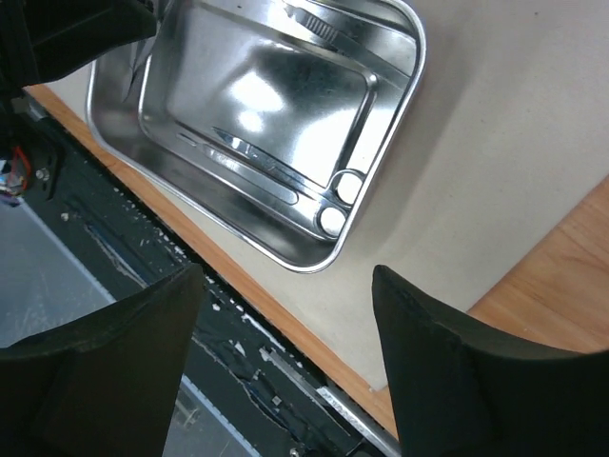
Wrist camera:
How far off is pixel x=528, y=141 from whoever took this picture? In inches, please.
Roughly 7.7 inches
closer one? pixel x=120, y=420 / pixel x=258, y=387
Pixel x=120, y=420
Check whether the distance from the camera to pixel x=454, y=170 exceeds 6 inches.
Yes
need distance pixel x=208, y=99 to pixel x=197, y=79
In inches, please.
Roughly 0.7 inches
